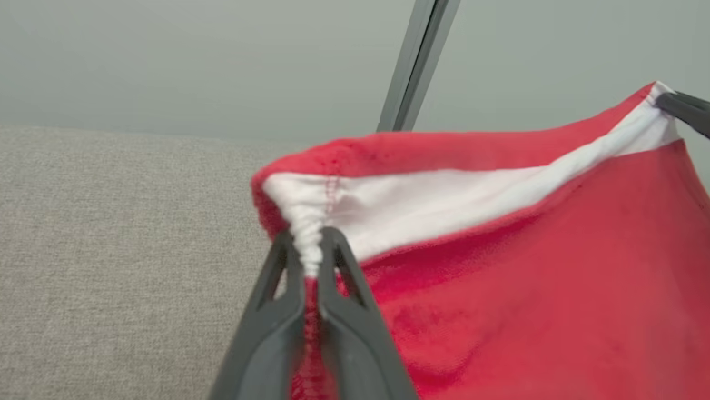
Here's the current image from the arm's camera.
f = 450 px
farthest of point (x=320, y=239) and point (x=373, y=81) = point (x=373, y=81)
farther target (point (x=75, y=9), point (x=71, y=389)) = point (x=75, y=9)
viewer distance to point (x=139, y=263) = 212 mm
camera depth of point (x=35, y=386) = 150 mm
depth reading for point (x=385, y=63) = 653 mm
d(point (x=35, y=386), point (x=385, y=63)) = 591 mm
